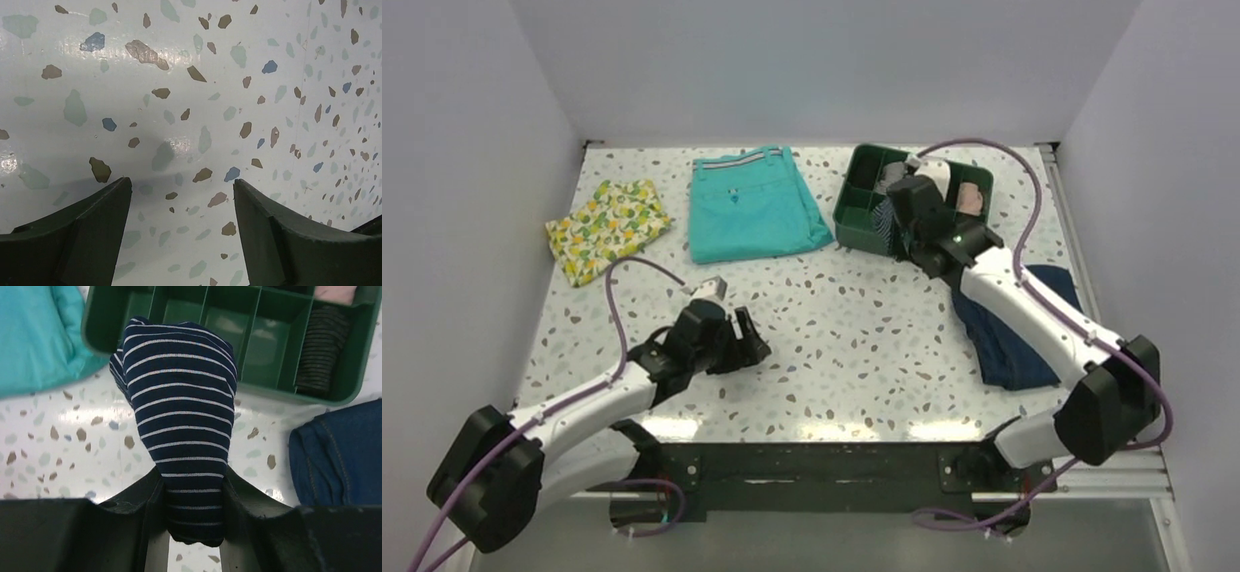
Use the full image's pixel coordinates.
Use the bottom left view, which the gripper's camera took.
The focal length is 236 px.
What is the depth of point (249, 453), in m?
0.33
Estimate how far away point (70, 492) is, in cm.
33.9
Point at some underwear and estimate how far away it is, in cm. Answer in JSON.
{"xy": [179, 417], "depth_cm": 9.7}
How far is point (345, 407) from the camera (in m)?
0.32
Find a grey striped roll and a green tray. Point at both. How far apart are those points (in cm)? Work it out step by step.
Grey striped roll: pixel (322, 346), depth ≈ 27.0 cm
Green tray: pixel (280, 393), depth ≈ 24.6 cm
Offset in the image plane ≈ 8.3 cm
Depth offset = 27.0 − 24.6 = 2.4 cm
Total distance = √(offset in the image plane² + depth offset²) = √(8.3² + 2.4²) = 8.6 cm
